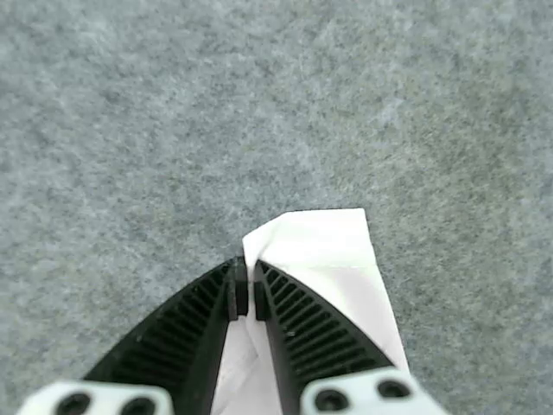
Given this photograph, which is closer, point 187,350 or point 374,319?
point 187,350

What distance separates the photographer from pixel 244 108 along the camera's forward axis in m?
0.118

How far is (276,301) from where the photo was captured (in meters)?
0.106

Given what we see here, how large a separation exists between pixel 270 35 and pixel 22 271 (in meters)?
0.103

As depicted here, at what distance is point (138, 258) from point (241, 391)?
54 mm

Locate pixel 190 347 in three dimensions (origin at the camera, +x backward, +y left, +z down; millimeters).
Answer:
(-90, 18, 33)

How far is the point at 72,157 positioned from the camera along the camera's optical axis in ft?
0.383

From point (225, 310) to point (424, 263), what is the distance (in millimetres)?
67

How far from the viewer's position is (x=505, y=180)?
128mm

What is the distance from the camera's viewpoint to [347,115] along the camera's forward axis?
0.121 m

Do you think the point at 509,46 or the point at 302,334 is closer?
the point at 302,334

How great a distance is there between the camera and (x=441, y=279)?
5.16 inches

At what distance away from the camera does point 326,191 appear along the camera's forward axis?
0.406 ft

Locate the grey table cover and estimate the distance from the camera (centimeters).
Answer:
(173, 104), 11.7 centimeters

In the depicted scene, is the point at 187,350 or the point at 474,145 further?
the point at 474,145

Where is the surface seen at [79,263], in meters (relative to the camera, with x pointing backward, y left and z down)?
(-0.121, 0.058, 0.018)

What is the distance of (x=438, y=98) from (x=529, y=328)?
3.35 inches

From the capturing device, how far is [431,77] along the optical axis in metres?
0.121

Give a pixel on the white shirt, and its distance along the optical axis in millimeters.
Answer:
(328, 251), 123 millimeters
